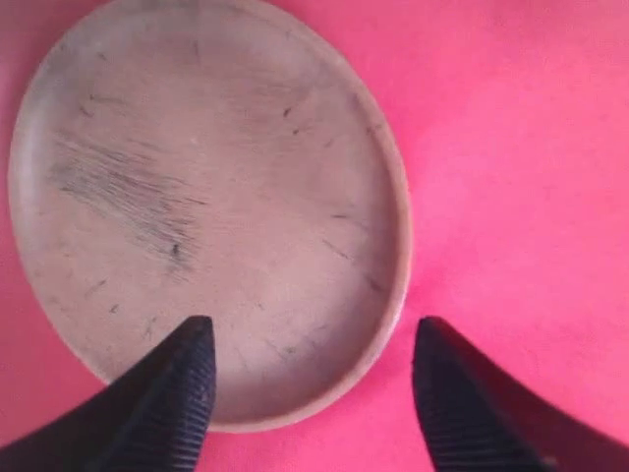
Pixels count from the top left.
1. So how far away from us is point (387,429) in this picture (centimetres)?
16.9 cm
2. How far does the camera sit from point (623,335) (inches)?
5.6 in
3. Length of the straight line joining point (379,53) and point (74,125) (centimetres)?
11.5 cm
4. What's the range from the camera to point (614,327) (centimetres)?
14.3 cm
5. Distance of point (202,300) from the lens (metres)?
0.179 m
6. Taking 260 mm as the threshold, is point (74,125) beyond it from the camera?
No
